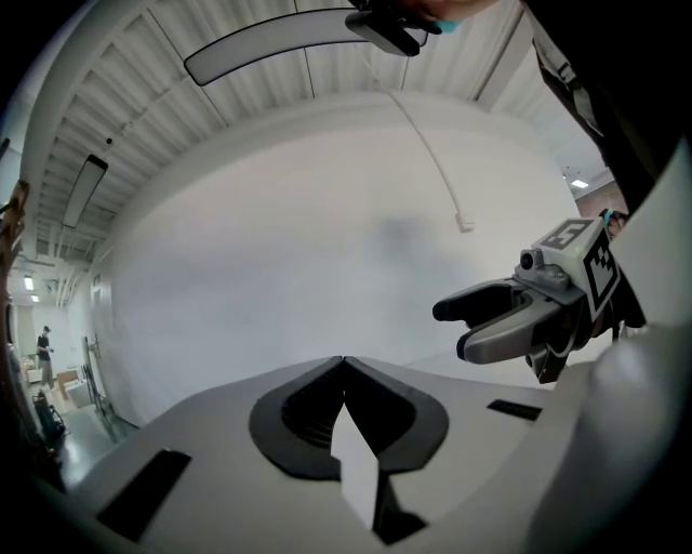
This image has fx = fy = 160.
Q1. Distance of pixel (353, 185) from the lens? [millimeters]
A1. 722

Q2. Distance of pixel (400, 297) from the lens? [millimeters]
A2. 663

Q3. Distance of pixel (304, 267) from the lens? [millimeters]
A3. 693

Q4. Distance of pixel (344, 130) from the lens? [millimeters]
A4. 762

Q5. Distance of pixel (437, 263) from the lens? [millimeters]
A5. 669

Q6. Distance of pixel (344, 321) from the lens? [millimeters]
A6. 663

